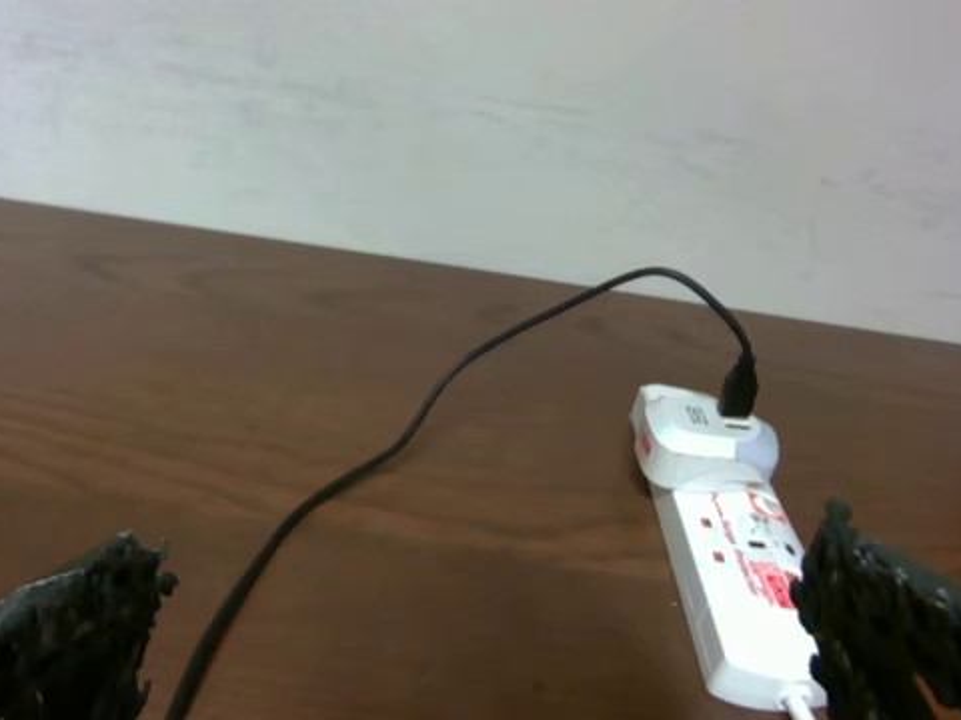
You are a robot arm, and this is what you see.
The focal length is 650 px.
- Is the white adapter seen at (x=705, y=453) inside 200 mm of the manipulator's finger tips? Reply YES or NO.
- NO
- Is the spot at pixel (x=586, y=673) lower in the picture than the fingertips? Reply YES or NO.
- YES
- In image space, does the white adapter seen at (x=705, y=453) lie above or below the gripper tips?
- above
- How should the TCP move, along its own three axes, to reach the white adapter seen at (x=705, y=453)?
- 123 mm to the right, then 111 mm down, then 210 mm forward
